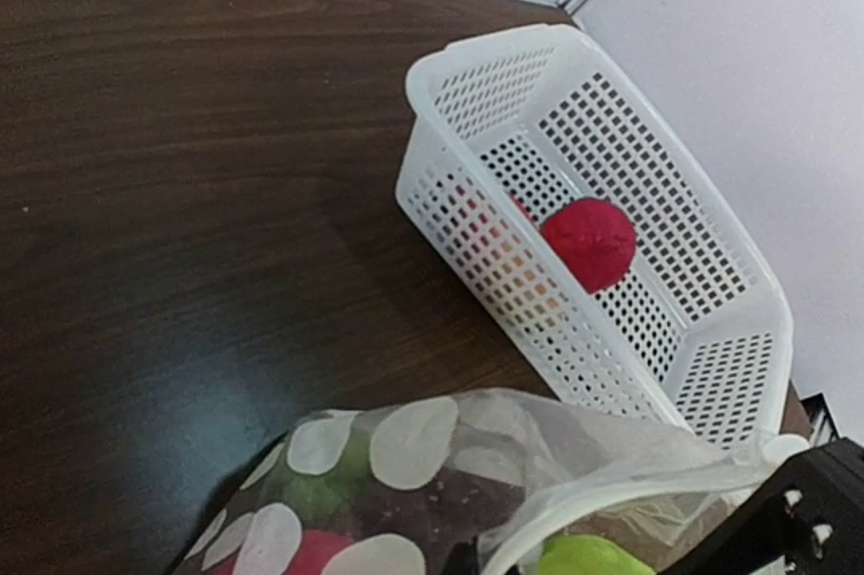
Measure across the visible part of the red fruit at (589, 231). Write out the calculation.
Physical size ≈ 6.6 cm
Edges: (568, 205), (624, 275)
Size in pixels = √((624 − 568)² + (275 − 205)²) = 90 px
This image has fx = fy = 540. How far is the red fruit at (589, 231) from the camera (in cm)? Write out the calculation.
Distance = focal length × physical size / size in pixels = 540 × 6.6 / 90 = 39.6 cm
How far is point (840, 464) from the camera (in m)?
0.105
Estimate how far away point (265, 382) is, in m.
0.271
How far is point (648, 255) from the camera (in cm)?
50.1
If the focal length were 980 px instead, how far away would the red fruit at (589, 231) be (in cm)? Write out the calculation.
Distance = focal length × physical size / size in pixels = 980 × 6.6 / 90 = 71.9 cm
